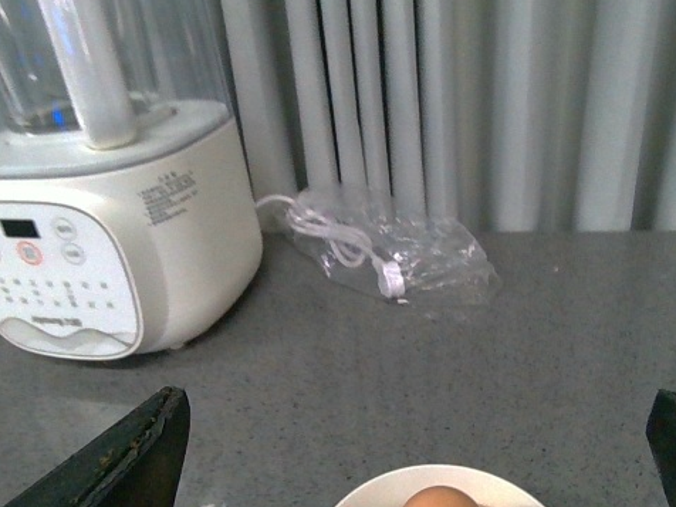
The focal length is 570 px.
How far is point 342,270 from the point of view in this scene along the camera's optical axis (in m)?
0.551

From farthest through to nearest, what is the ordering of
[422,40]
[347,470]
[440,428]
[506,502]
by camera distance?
[422,40] → [440,428] → [347,470] → [506,502]

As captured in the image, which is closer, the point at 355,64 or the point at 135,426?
the point at 135,426

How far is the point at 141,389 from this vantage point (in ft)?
1.420

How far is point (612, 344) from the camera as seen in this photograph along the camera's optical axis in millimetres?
422

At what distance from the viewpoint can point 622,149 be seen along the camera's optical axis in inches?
21.87

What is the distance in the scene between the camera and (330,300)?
0.525m

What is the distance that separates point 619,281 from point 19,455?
1.636 ft

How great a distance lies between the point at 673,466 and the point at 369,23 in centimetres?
51.8

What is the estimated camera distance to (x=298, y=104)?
597 mm

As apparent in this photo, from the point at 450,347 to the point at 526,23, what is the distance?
1.025 feet

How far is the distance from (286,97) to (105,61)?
256 millimetres

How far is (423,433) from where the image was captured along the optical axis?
0.359 m

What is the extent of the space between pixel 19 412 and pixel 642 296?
1.677 feet

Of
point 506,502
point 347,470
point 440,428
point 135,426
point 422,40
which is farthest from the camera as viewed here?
point 422,40

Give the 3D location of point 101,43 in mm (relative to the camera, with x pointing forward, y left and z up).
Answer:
(376, 152, 136)

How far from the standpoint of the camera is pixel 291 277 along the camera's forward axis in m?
0.572

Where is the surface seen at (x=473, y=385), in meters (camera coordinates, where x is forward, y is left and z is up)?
(0.397, -0.097, -0.095)

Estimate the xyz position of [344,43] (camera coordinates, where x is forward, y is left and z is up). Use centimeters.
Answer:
(55.4, -0.7, 20.3)

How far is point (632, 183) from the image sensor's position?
22.67 inches

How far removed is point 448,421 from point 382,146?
324 mm

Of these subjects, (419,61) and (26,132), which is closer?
(26,132)

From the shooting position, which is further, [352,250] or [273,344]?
[352,250]
